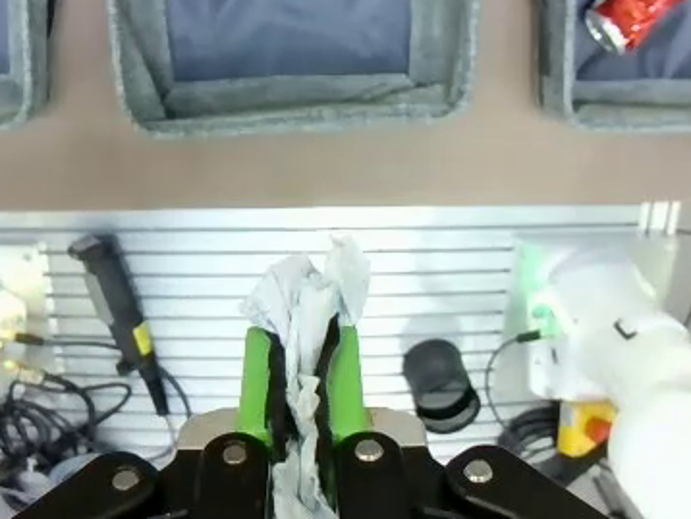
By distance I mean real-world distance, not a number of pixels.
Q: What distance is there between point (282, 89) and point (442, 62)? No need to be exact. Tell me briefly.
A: The distance separating point (282, 89) and point (442, 62) is roughly 143 mm.
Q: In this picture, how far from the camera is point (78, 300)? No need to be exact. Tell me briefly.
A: The photo places point (78, 300) at a depth of 820 mm.
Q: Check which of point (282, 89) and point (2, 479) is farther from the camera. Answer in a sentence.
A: Of point (282, 89) and point (2, 479), the more remote from the camera is point (2, 479).
